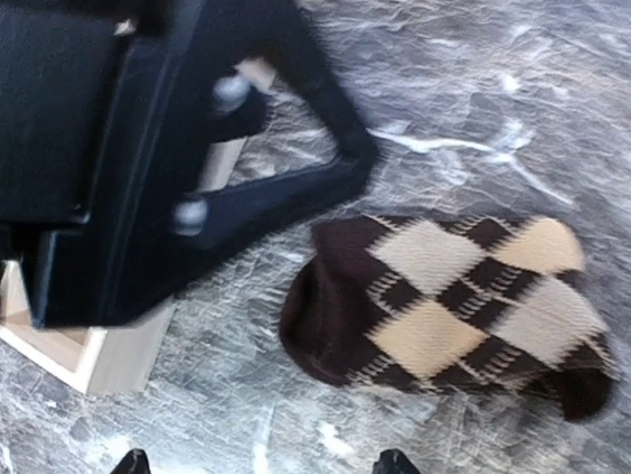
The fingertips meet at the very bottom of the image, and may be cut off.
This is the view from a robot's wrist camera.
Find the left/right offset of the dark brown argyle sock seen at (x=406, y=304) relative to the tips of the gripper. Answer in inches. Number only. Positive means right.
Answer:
+2.4
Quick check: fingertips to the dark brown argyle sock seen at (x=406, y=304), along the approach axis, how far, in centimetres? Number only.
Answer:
10.4
